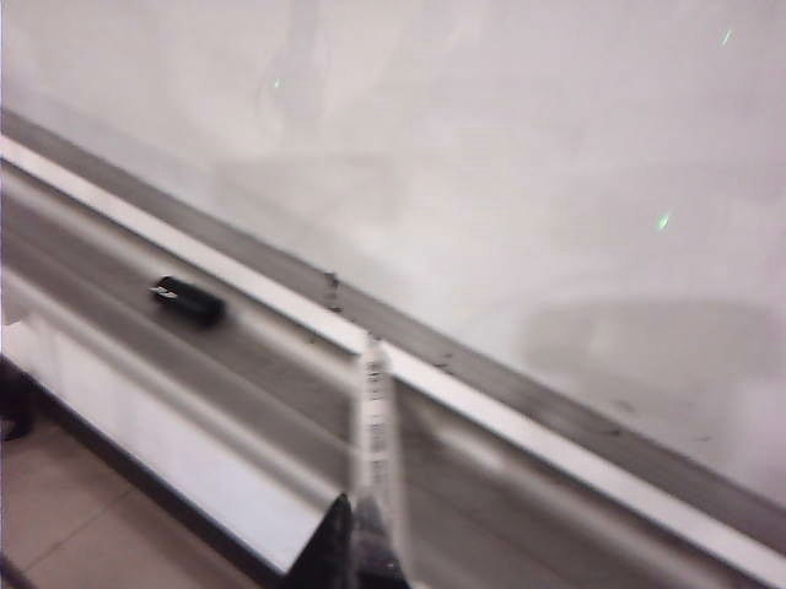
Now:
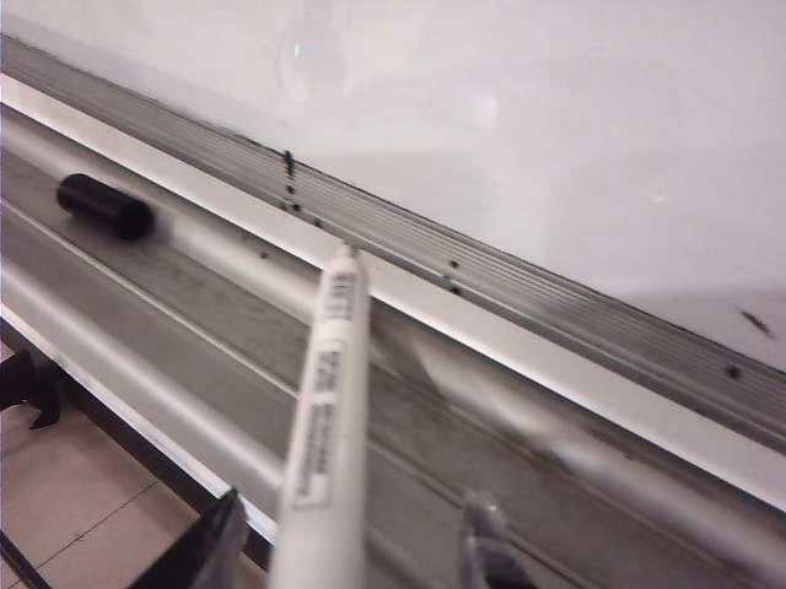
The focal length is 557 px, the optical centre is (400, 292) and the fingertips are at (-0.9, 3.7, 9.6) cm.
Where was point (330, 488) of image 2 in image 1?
[393, 509]
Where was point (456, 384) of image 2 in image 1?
[449, 436]
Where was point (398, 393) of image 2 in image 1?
[412, 442]
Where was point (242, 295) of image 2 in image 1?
[297, 370]
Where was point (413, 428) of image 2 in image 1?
[423, 466]
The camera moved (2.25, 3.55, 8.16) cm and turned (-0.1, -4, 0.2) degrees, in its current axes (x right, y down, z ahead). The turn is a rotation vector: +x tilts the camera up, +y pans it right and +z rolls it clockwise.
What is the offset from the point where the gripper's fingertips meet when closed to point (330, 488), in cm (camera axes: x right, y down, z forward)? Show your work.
Match in image 1: (393, 509)
Lens distortion: small
With the camera's turn undone = (393, 509) rotated by (0.1, 4, -0.2) degrees = (433, 508)
Parallax in x = 433 - 330 = 103 px
Pixels from centre = 433 - 400 = 33 px
Depth = (focal length * move right - pixels from centre * move ahead) / parallax = (557 * 2.25 - 33 * 8.16) / 103 = (1253.25 - 269.28) / 103 = 983.97 / 103 = 9.6 cm
Right of the camera = (x - centre x) * depth / focal length = (330 - 400) * 9.6 / 557 = -1.2 cm
Down from the camera = (y - centre y) * depth / focal length = (488 - 292) * 9.6 / 557 = 3.4 cm
From the fingertips = (right, down, depth) - fingertips = (-1.2, 3.4, 9.6) - (-0.9, 3.7, 9.6) = (-0.3, -0.3, 0.0) cm
Would closing now pinch that exact spot? yes
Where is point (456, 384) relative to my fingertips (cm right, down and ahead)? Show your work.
Match in image 1: (449, 436)
Lens distortion: small
With the camera's turn undone = (449, 436) rotated by (0.1, 4, -0.2) degrees = (489, 436)
Parallax in y = 436 - 384 = 52 px
Pixels from centre = 436 - 292 = 144 px
Depth = (focal length * move down - pixels from centre * move ahead) / parallax = (557 * 3.55 - 144 * 8.16) / 52 = (1977.35 - 1175.04) / 52 = 802.31 / 52 = 15.4 cm
Right of the camera = (x - centre x) * depth / focal length = (456 - 400) * 15.4 / 557 = 1.5 cm
Down from the camera = (y - centre y) * depth / focal length = (384 - 292) * 15.4 / 557 = 2.5 cm
From the fingertips = (right, down, depth) - fingertips = (1.5, 2.5, 15.4) - (-0.9, 3.7, 9.6) = (2.4, -1.2, 5.8) cm
Would closing now pinch that exact spot? no
